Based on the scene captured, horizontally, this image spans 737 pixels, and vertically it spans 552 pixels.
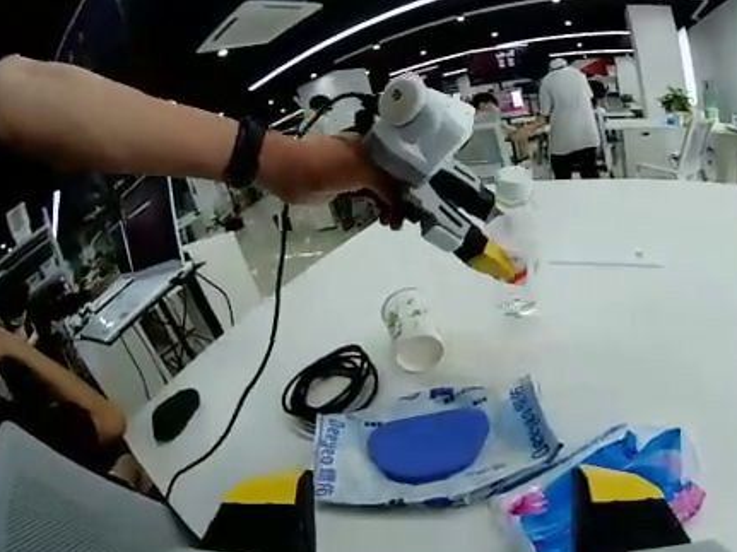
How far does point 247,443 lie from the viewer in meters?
0.367

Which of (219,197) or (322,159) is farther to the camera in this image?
(219,197)

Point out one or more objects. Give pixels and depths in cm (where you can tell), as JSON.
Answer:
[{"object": "coiled black cable", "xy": [325, 381]}, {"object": "blue-and-pink pack", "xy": [544, 534], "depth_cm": 16.0}, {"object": "black mouse", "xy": [176, 412], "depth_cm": 44.9}, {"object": "paper cup", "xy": [412, 327], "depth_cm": 37.3}, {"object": "seated person", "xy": [53, 373]}, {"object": "upright bottle", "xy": [517, 241], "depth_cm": 30.4}]

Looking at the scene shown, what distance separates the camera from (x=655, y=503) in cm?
5.6

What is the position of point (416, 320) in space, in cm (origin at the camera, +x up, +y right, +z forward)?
(-4.7, 5.1, 38.0)

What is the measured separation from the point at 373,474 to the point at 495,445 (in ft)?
0.344

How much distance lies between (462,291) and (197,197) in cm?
558.2

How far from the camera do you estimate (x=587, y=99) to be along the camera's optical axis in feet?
6.423

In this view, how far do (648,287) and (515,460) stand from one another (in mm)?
318

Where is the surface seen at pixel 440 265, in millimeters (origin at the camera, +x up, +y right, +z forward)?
(19, 126, 630)

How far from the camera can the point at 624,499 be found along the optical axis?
62 mm

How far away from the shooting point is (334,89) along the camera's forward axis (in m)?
5.277

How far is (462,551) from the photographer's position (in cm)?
18.6

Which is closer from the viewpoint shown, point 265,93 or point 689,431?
point 689,431

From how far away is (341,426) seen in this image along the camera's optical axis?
1.075 ft

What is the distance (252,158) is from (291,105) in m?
6.001

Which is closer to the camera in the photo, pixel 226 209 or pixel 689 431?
pixel 689 431

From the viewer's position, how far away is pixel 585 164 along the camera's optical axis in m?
2.225
